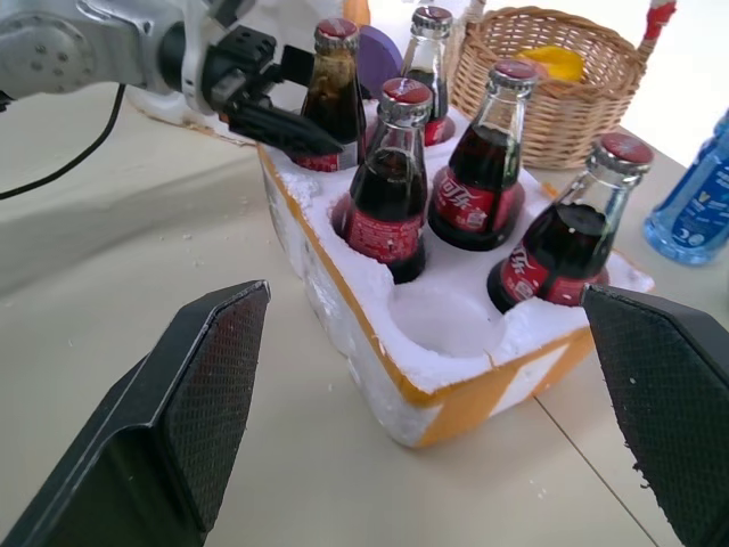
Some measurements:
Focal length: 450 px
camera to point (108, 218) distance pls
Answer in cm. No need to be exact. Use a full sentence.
The range from the camera to point (108, 218) is 42 cm.
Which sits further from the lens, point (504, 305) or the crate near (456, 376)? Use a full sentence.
Of the two, the crate near (456, 376) and point (504, 305), the farther is point (504, 305).
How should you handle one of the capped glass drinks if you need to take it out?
Grip it firmly but gently, lift it straight up, and keep it upright so the glass doesn't get knocked or dropped.
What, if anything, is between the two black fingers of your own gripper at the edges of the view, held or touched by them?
Nothing, it's open and empty.
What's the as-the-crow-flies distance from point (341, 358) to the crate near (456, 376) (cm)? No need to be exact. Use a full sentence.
The straight-line distance between point (341, 358) and the crate near (456, 376) is 14 cm.
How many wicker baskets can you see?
There is one wicker basket.
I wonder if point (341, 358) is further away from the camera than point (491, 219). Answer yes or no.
Yes
